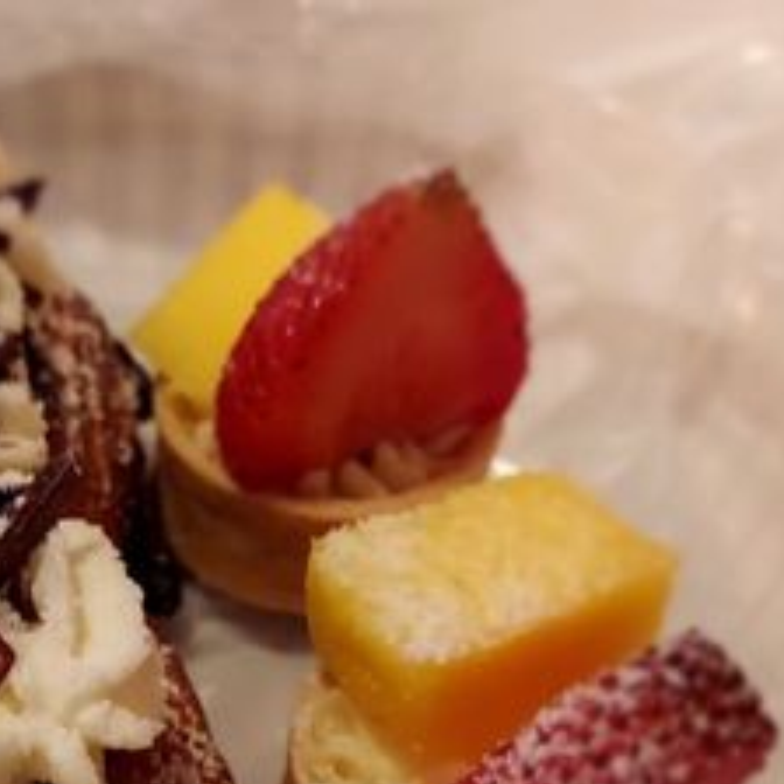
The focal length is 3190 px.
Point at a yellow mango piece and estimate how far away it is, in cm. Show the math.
Location: (481, 610)
Endpoints: (320, 652), (673, 558)
Span in the image = sqrt((673 - 320)^2 + (652 - 558)^2) = 365 px
Real span ≈ 3.3 cm
Depth = focal length * real span / span in the image = 3190 * 3.3 / 365 = 28.8 cm
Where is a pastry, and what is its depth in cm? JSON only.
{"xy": [502, 750], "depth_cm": 28.0}
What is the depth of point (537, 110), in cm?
35.7
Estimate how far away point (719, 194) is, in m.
0.348
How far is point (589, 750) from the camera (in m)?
0.275
